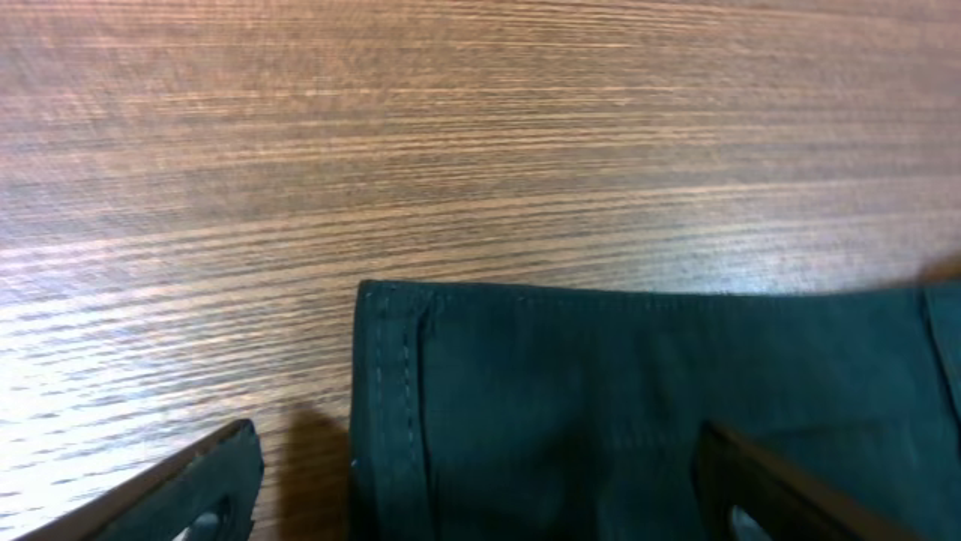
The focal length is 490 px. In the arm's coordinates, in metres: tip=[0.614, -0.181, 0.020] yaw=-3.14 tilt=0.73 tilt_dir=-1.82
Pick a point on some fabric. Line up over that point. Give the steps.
Fabric: at (538, 392)
Going straight down, the gripper lands at: (455, 434)
Gap right in the picture ~ 0.021 m
Gap up in the picture ~ 0.010 m
Picture right, in the arm's axes = (cos(yaw), sin(yaw)) = (cos(-3.14), sin(-3.14)) = (-1.000, -0.002)
Picture up, in the arm's axes = (-sin(yaw), cos(yaw)) = (0.002, -1.000)
Move = gap right * picture right + gap up * picture up = 0.021 * (-1.000, -0.002) + 0.010 * (0.002, -1.000) = (-0.021, -0.010) m
New position = tip + move = (0.614, -0.181) + (-0.021, -0.010) = (0.593, -0.191) m
Length of the move = sqrt((-0.021)**2 + (-0.010)**2) = 0.023 m
Lined up before the move (within 0.02 m)? 0.023 >= 0.02, so no
